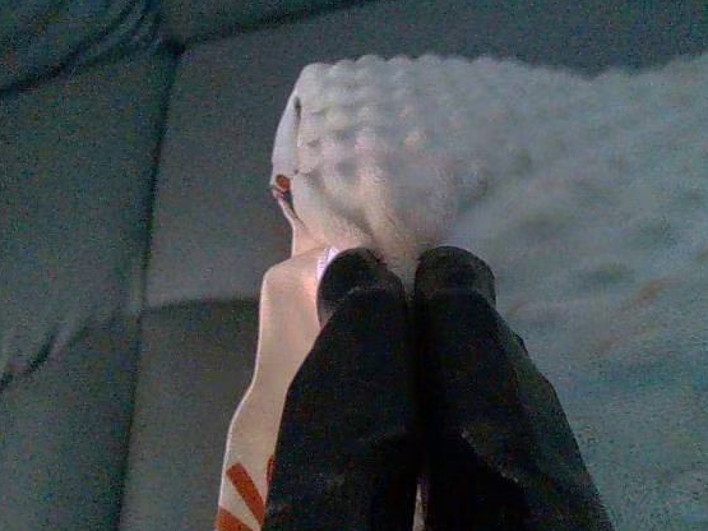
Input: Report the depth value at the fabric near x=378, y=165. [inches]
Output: It's about 4.5 in away.
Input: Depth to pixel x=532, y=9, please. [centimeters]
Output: It's 36.8 cm away.
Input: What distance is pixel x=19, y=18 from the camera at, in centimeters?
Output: Its depth is about 42.6 cm.
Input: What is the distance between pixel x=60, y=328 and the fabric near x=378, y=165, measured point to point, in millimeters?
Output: About 252 mm, straight-line.
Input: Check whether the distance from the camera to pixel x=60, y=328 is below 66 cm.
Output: yep
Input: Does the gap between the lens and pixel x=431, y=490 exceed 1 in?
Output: yep
